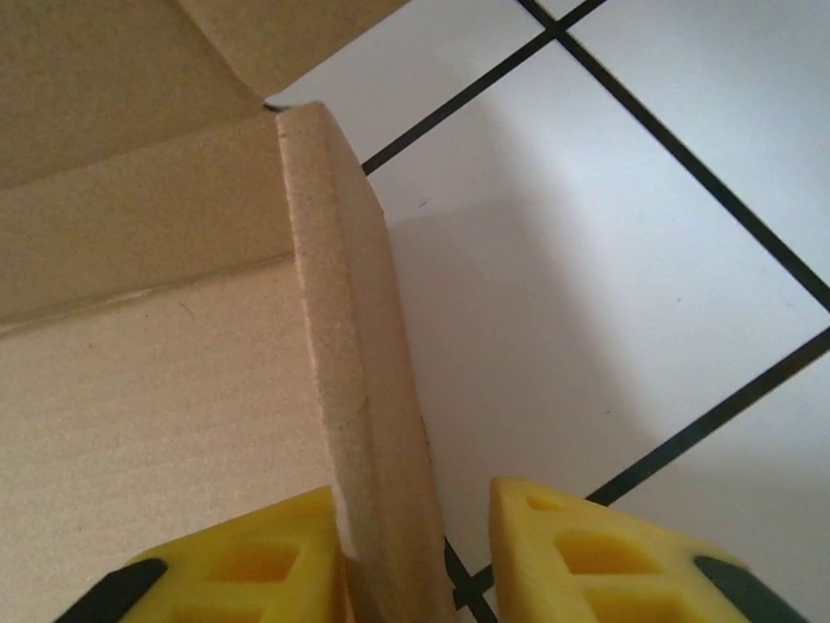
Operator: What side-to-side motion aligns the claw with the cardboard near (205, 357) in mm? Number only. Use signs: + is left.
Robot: 57
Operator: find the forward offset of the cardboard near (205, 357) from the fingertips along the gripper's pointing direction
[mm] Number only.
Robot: 46
